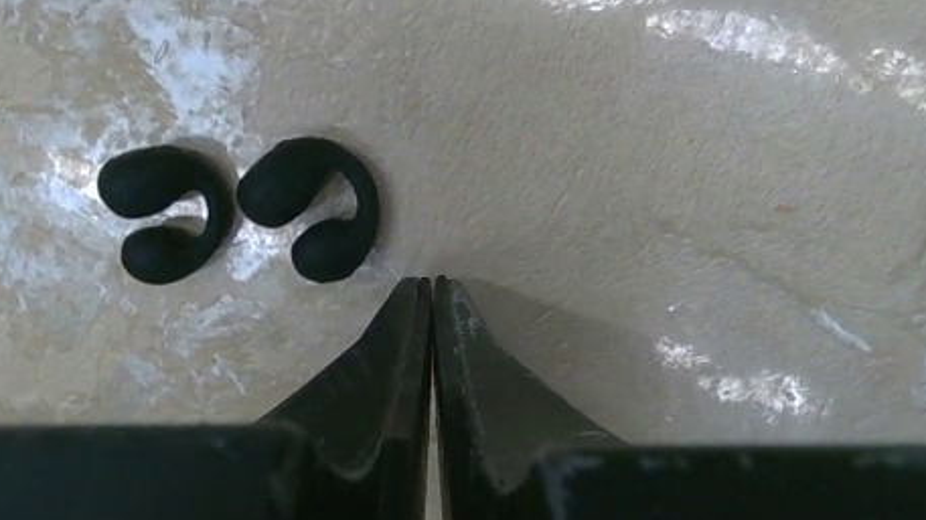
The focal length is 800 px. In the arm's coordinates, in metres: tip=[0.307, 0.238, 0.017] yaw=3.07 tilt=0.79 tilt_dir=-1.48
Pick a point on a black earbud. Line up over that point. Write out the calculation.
Black earbud: pixel (284, 183)
Where the gripper would land: (434, 291)
Offset right in the image ≈ -0.027 m
Offset up in the image ≈ 0.021 m
Image right, in the arm's axes = (cos(yaw), sin(yaw)) = (cos(3.07), sin(3.07)) = (-0.997, 0.072)
Image up, in the arm's axes = (-sin(yaw), cos(yaw)) = (-0.072, -0.997)
Move = offset right × image right + offset up × image up = -0.027 × (-0.997, 0.072) + 0.021 × (-0.072, -0.997) = (0.025, -0.023) m
Goal = tip + move = (0.307, 0.238) + (0.025, -0.023) = (0.332, 0.215) m
Length of the move = √(0.025² + (-0.023)²) = 0.034 m
Already lined up (within 0.02 m)? 0.034 ≥ 0.02, so no
